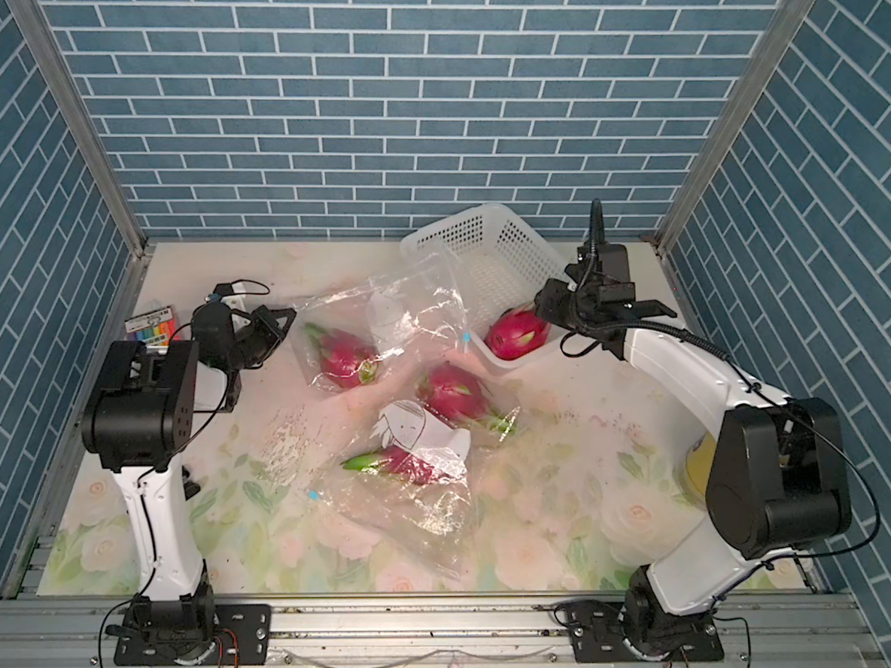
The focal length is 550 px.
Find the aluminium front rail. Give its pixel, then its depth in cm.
(497, 667), 73.4 cm
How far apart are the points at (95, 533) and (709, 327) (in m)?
1.178
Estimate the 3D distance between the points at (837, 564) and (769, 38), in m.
0.823
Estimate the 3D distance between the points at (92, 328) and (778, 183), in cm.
126.6
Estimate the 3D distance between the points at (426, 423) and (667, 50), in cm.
74.2
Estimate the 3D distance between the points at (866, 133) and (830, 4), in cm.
22.2
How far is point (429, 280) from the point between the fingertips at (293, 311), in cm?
25.8
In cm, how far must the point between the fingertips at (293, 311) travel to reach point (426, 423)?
32.8
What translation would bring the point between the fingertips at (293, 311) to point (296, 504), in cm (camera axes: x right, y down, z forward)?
2.8, 29.6, -15.5
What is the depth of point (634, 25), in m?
0.905
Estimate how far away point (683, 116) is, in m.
1.038
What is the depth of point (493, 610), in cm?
78.8
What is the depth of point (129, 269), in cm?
124.1
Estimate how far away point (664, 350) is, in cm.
60.3
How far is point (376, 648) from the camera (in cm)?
74.6
